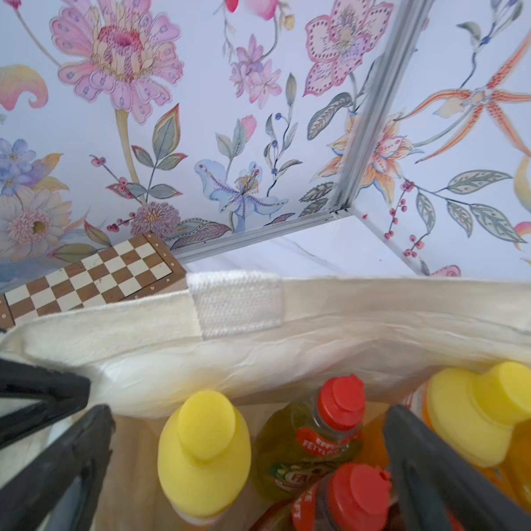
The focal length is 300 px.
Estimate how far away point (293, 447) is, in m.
0.224
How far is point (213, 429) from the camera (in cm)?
13.5
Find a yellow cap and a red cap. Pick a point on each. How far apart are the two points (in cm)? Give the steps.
Yellow cap: at (205, 443), depth ~ 13.2 cm
Red cap: at (341, 402), depth ~ 19.0 cm
Gap across the image ~ 8.0 cm
Depth gap = 19.0 - 13.2 = 5.8 cm
Distance = sqrt(gap across the image**2 + depth gap**2) = sqrt(8.0**2 + 5.8**2) = 9.9 cm
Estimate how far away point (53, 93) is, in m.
0.358
